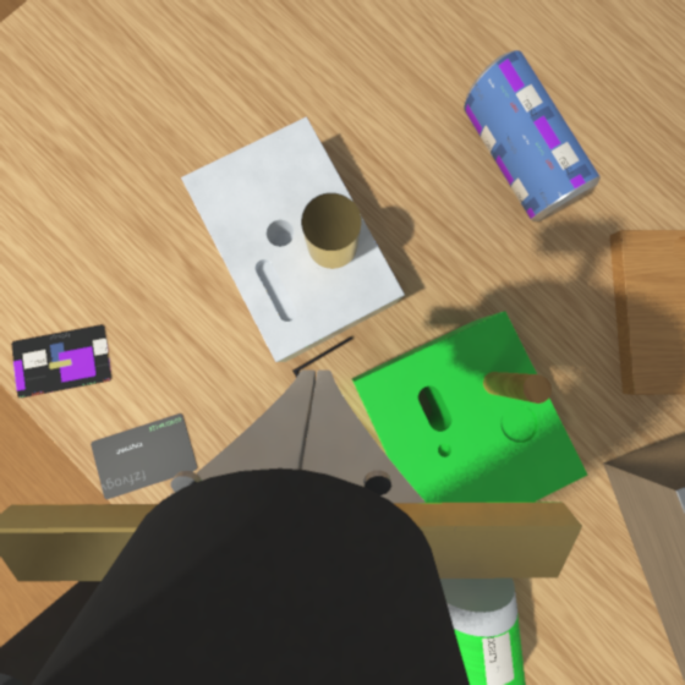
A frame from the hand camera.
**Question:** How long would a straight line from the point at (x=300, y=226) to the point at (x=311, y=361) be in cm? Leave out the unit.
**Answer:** 11.7

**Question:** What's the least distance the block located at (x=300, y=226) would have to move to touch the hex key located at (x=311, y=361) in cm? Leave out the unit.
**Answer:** 0.7

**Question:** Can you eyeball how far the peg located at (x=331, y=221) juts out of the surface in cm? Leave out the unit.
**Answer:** 3.7

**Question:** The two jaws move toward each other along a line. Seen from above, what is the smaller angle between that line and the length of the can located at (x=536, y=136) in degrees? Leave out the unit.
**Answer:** 61

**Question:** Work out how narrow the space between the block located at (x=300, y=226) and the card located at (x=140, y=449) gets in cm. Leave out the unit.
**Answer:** 10.5

